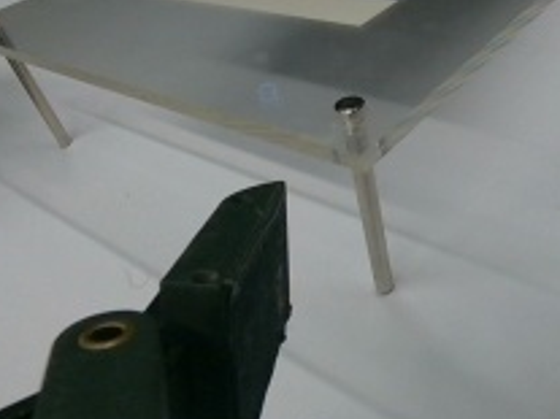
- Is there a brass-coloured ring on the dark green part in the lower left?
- Yes, there is a brass-coloured ring around a hole on it.
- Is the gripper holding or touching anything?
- No, the gripper doesn't appear to be holding or touching anything.
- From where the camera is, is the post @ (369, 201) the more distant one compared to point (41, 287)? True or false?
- false
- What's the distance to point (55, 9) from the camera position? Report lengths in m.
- roughly 0.287 meters
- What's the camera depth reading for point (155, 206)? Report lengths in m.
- roughly 0.265 meters
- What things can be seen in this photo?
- A clear plastic sheet on metal legs, a white surface, and part of a dark green gripper.
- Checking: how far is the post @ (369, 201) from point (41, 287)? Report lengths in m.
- roughly 0.155 meters
